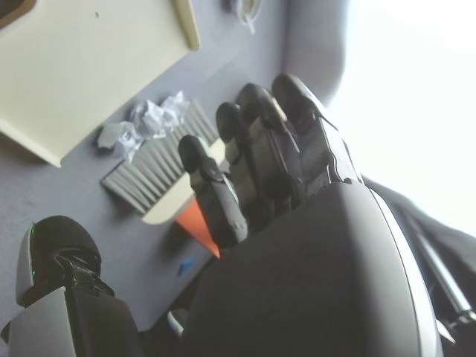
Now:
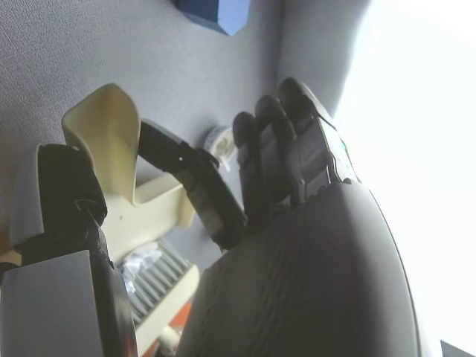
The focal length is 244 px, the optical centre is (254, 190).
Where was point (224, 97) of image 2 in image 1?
out of view
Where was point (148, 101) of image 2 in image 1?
out of view
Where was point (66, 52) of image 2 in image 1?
out of view
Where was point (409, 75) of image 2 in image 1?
out of view
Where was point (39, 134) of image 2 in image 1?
out of view
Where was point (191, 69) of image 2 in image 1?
out of view
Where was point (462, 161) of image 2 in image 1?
out of view
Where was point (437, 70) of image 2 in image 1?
out of view
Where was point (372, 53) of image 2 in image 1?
out of view
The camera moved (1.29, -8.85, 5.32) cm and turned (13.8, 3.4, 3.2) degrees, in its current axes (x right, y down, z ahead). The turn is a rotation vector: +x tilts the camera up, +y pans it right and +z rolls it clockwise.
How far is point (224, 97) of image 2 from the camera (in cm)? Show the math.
Same point in image 1: out of view, so can't triangulate
Depth ≈ 24.1 cm
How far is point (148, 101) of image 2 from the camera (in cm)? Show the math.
Same point in image 1: out of view, so can't triangulate
Depth ≈ 17.4 cm
